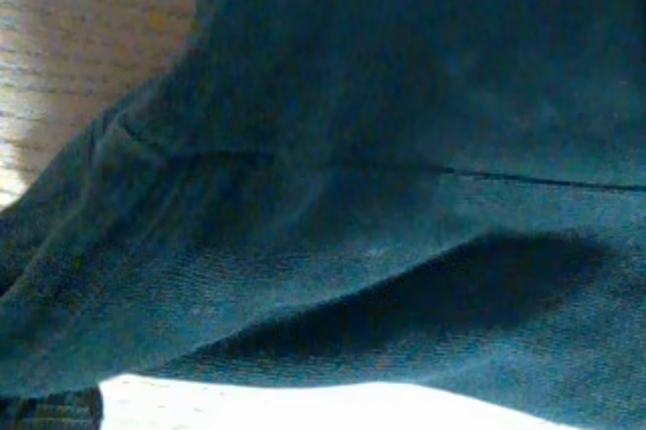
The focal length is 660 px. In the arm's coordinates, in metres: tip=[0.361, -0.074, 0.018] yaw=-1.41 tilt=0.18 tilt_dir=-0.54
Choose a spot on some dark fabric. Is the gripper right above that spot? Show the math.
Dark fabric: at (594, 122)
Where the gripper would land: (386, 296)
Error right in the image ~ 0.036 m
Error up in the image ~ 0.033 m
Image right, in the arm's axes = (cos(yaw), sin(yaw)) = (cos(-1.41), sin(-1.41)) = (0.160, -0.987)
Image up, in the arm's axes = (-sin(yaw), cos(yaw)) = (0.987, 0.160)
Move = error right * image right + error up * image up = 0.036 * (0.160, -0.987) + 0.033 * (0.987, 0.160) = (0.038, -0.030) m
Goal = tip + move = (0.361, -0.074) + (0.038, -0.030) = (0.399, -0.104) m
Distance to move = sqrt(0.038**2 + (-0.030)**2) = 0.048 m
Lined up (within 0.02 m)? 0.048 >= 0.02, so no
